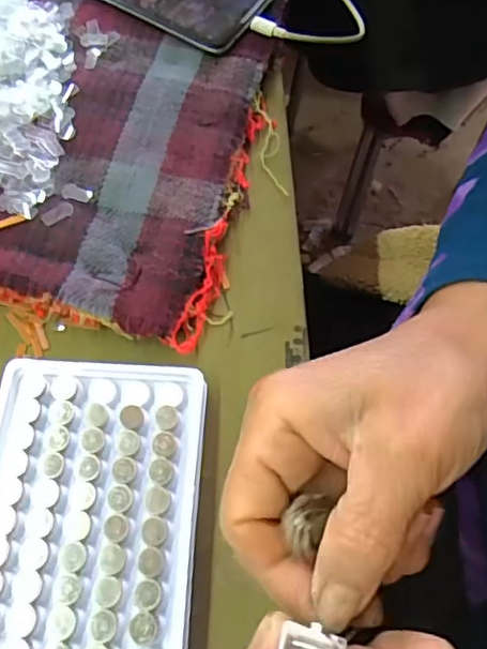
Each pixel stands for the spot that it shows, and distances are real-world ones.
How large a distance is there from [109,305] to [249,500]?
0.14 meters

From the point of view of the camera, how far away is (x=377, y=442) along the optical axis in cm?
18.9

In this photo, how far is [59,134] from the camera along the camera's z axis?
1.122 ft

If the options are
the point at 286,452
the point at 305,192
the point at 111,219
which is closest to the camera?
the point at 286,452

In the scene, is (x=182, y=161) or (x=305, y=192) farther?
(x=305, y=192)

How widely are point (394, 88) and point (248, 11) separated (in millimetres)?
384

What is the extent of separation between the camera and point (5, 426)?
277mm

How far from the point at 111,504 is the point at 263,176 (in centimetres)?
19.5

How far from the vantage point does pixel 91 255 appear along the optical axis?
0.31 metres

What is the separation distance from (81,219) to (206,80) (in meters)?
0.12

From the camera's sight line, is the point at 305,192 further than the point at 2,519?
Yes

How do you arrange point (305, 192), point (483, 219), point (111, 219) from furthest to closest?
point (305, 192) → point (111, 219) → point (483, 219)

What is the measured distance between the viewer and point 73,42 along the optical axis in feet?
1.21

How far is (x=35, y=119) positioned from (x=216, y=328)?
6.52 inches

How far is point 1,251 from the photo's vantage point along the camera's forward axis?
312 mm

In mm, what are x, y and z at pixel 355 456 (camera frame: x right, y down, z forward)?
(34, 40, 193)

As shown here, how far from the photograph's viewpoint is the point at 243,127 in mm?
350

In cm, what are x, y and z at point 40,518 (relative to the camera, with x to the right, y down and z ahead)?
(-8.5, 8.0, 26.0)

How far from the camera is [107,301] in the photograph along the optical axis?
302 millimetres

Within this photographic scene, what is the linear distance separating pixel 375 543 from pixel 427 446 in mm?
32

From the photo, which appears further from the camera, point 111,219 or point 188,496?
point 111,219

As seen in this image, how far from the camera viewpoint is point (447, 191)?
1.24 meters

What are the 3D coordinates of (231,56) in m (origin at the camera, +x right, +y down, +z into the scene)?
(-0.008, -0.170, 0.366)
